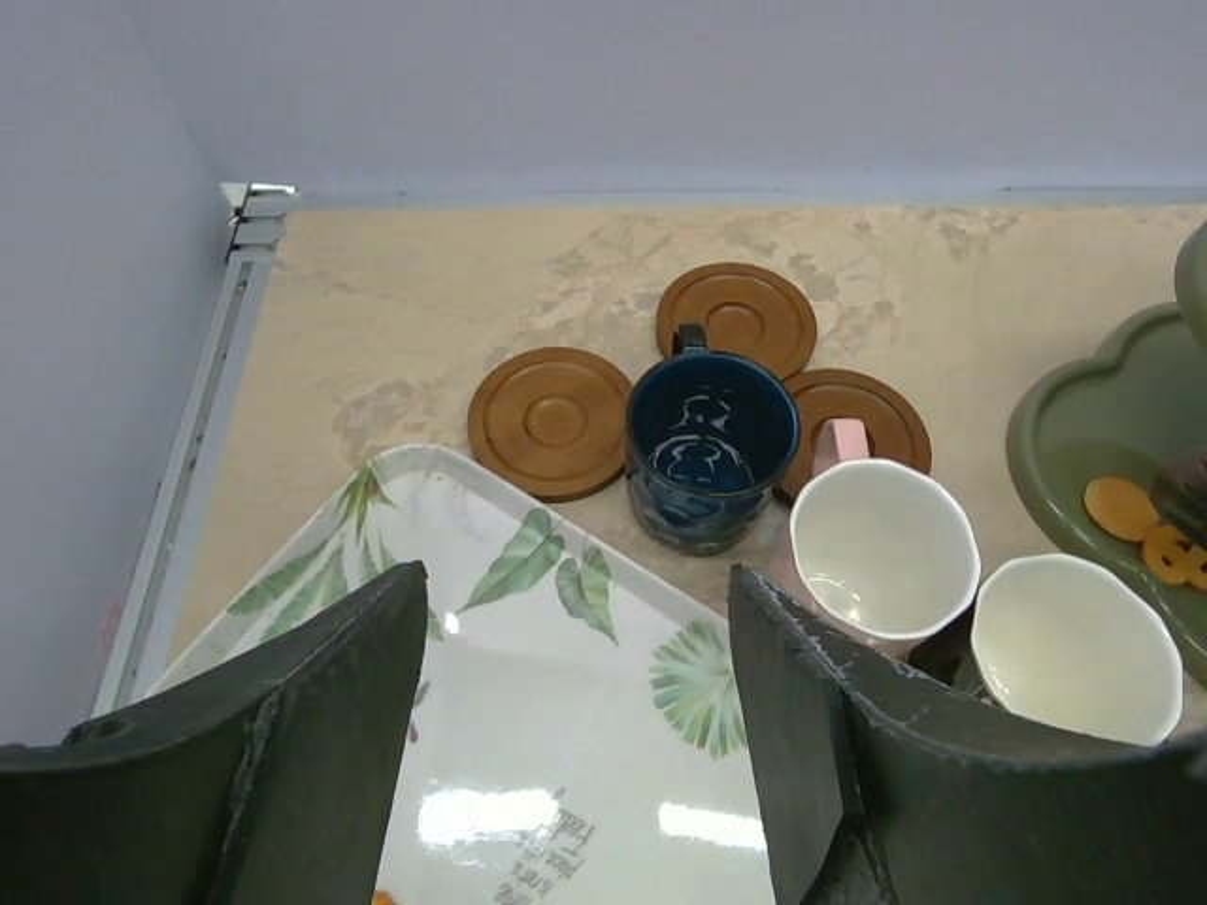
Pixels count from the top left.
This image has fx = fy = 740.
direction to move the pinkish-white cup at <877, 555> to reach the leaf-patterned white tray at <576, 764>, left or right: left
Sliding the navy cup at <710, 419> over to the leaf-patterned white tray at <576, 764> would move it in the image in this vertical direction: down.
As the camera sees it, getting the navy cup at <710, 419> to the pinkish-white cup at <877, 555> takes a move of 7 cm right, 7 cm down and 7 cm back.
